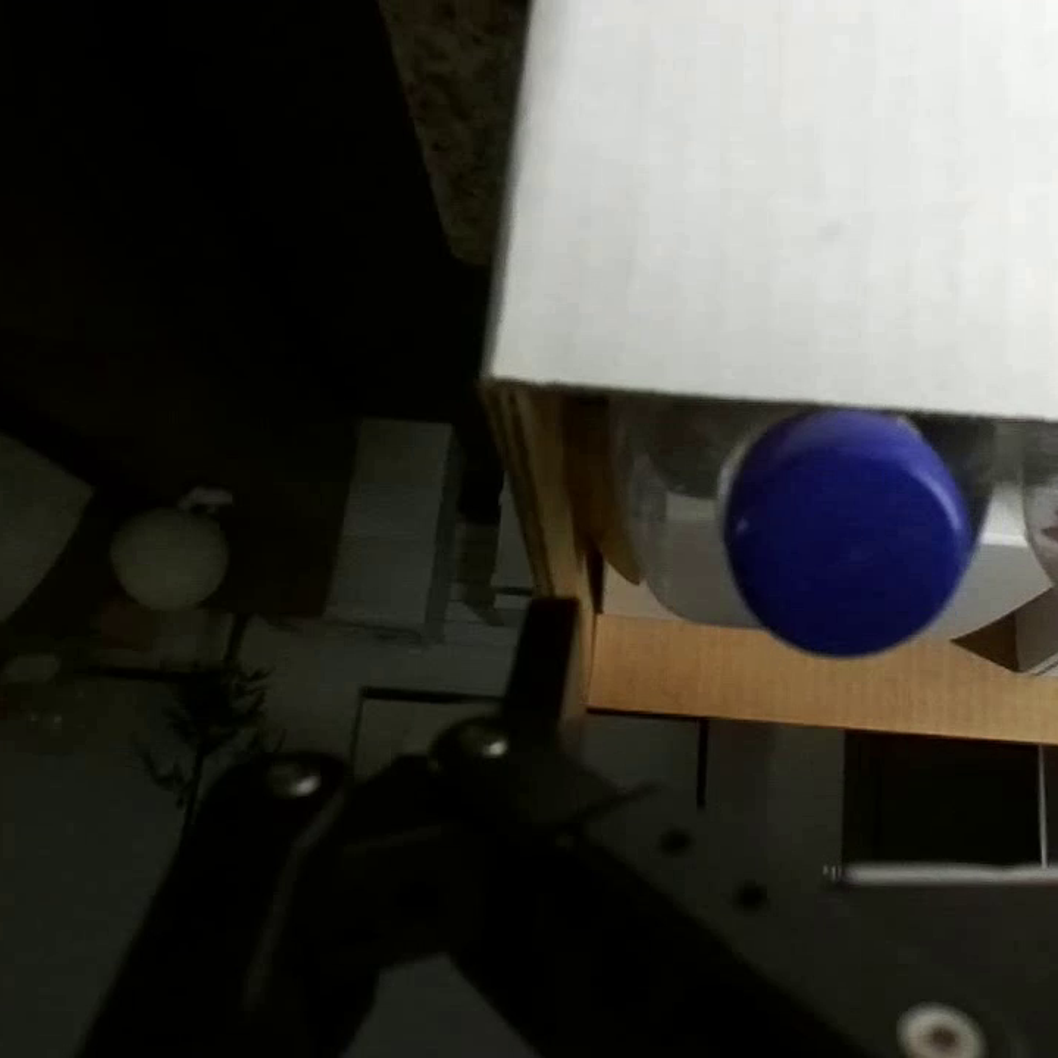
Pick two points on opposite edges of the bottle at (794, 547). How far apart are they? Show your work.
Physical size ~ 3.1 cm
Opposite edges: (788, 641), (804, 408)
Size in pixels = sqrt((804 - 788)**2 + (641 - 408)**2) = 234 px
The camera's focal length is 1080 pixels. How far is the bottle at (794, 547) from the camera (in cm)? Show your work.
Depth = focal length * physical size / size in pixels = 1080 * 3.1 / 234 = 14.3 cm
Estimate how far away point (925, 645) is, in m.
0.454
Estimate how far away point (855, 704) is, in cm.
44.6
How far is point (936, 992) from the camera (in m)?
0.073
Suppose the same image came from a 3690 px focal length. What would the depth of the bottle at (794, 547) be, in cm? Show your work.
Depth = focal length * physical size / size in pixels = 3690 * 3.1 / 234 = 48.9 cm
